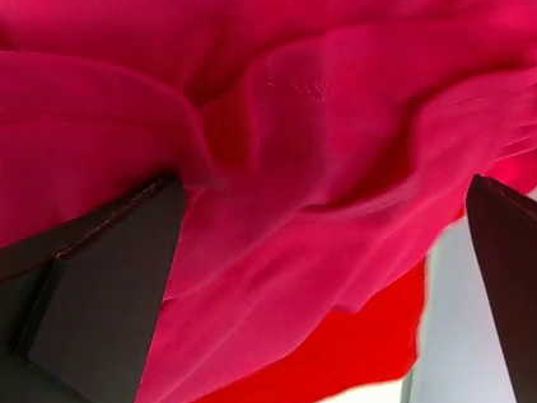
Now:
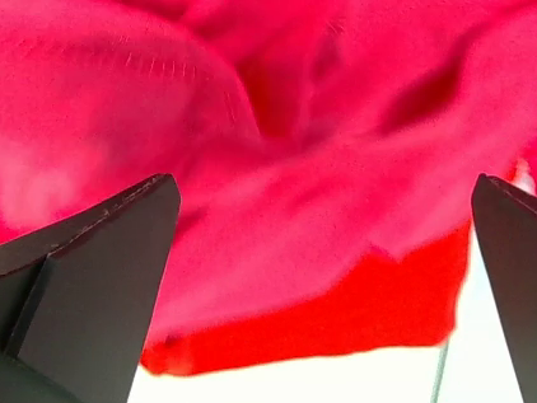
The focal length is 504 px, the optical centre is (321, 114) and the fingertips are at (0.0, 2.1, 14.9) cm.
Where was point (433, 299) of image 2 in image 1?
[394, 340]
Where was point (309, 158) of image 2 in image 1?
[269, 234]
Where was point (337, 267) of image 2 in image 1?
[303, 331]
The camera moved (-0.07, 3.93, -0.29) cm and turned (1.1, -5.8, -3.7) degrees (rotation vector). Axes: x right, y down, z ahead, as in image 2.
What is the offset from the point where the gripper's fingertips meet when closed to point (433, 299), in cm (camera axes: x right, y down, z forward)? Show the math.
Same point in image 1: (394, 340)
Lens distortion: small
Corrected for the turn = (394, 340) rotated by (-1.1, 5.8, 3.7) degrees = (432, 362)
Parallax in y = 362 - 299 = 63 px
Pixels from centre = 362 - 114 = 248 px
Depth = (focal length * move down - pixels from centre * move ahead) / parallax = (504 * 3.93 - 248 * (-0.29)) / 63 = (1980.72 - (-71.92)) / 63 = 2052.64 / 63 = 32.6 cm
Right of the camera = (x - centre x) * depth / focal length = (433 - 321) * 32.6 / 504 = 7.2 cm
Down from the camera = (y - centre y) * depth / focal length = (299 - 114) * 32.6 / 504 = 12.0 cm
From the fingertips = (right, down, depth) - fingertips = (7.2, 12.0, 32.6) - (0.0, 2.1, 14.9) = (7.2, 9.9, 17.7) cm
Would the fingertips close on that exact spot? no
